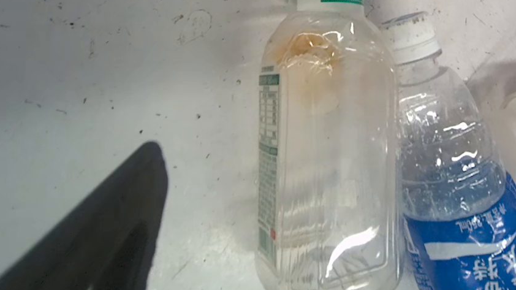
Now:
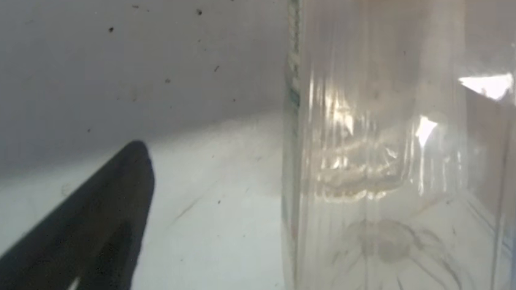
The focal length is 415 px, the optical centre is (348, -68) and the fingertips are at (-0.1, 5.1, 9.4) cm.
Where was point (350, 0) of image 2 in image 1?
[298, 95]
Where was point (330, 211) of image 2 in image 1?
[293, 226]
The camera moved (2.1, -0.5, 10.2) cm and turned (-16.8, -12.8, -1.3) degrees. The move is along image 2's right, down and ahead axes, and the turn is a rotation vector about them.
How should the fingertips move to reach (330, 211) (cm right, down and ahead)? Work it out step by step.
Match in image 1: (293, 226)
Lens distortion: small, but non-square pixels can throw off triangulation
Depth by eye ≈ 9.3 cm
Right of the camera ≈ -0.4 cm
Down from the camera ≈ 5.9 cm
From the fingertips = (right, down, depth) − fingertips = (-0.4, 5.9, 9.3) − (-0.1, 5.1, 9.4) = (-0.3, 0.8, -0.1) cm
Is that point where the fingertips would close? yes
